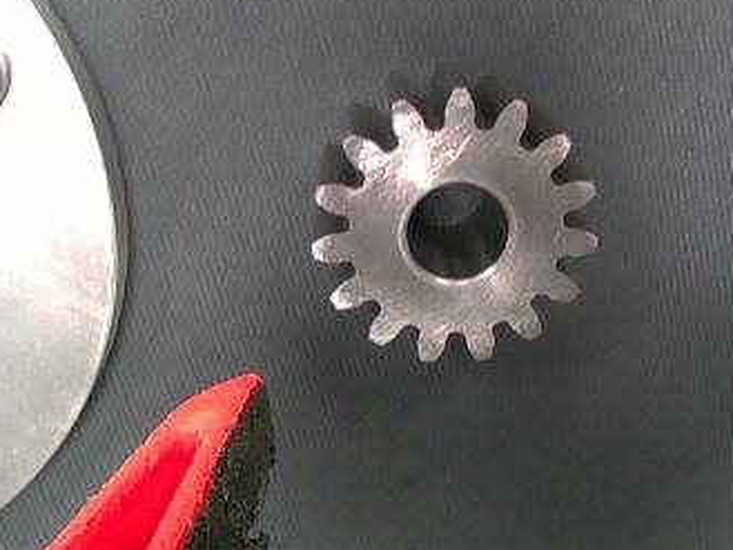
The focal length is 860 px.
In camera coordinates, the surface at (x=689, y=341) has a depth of 15.7 cm.
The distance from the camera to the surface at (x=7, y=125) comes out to 13.5 cm.
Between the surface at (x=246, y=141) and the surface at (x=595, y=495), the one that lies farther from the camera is the surface at (x=595, y=495).
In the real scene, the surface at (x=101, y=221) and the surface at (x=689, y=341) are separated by 10.5 cm, point to point.
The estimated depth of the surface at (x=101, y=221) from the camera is 14.0 cm.
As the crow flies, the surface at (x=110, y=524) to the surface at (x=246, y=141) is 7.6 cm.
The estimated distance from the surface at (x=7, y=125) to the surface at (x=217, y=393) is 6.4 cm.
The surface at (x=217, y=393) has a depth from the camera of 9.6 cm.
